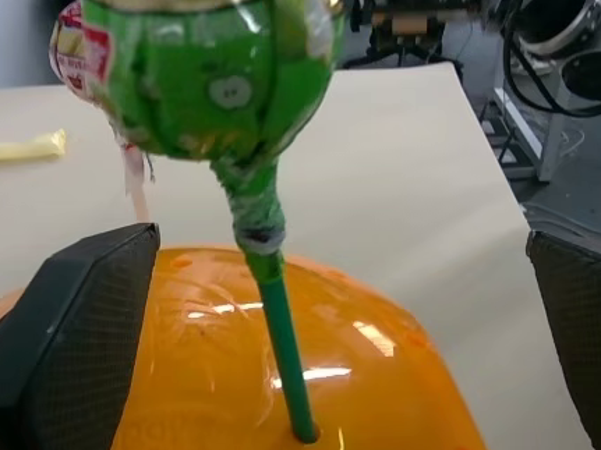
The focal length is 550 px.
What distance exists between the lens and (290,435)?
123mm

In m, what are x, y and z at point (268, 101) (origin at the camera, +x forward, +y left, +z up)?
(0.075, 0.004, 0.017)

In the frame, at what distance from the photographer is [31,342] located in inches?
2.39

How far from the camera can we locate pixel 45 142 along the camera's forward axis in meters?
0.660

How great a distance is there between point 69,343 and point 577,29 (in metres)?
0.431

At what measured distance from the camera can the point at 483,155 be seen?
610 millimetres

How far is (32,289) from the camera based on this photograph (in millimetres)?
68

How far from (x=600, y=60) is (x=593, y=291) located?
1.245 ft

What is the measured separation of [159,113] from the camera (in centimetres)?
7.6

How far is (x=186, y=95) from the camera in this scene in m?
0.074

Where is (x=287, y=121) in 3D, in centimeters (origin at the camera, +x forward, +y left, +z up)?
(7.9, 0.2, 1.5)

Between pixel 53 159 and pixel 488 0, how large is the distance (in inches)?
20.64

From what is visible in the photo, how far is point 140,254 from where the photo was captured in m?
0.090

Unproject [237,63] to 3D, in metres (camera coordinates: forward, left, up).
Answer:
(0.072, 0.008, 0.021)

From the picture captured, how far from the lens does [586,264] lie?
8.1 centimetres
